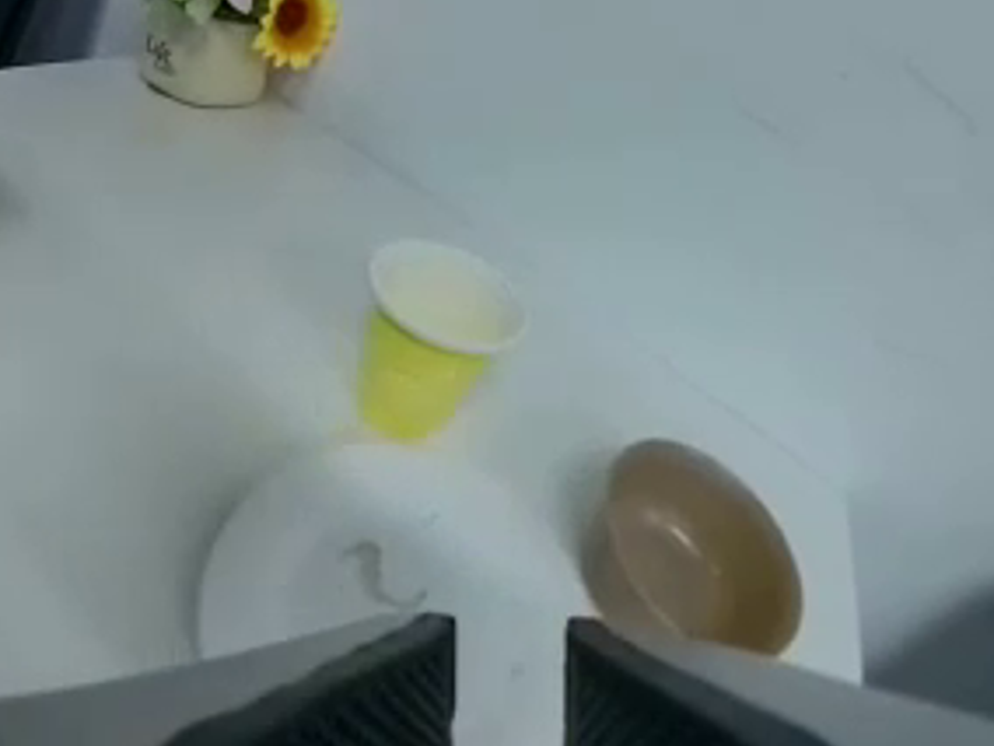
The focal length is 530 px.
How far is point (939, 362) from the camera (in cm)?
34.8
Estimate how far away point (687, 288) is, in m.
0.41
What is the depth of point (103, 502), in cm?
16.7
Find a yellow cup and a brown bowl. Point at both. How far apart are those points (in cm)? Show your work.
Yellow cup: at (446, 313), depth ≈ 25.2 cm
Brown bowl: at (687, 558), depth ≈ 27.2 cm
Difference across the image ≈ 18.4 cm
Depth difference = 27.2 − 25.2 = 2.0 cm
Distance = √(difference across the image² + depth difference²) = √(18.4² + 2.0²) = 18.5 cm
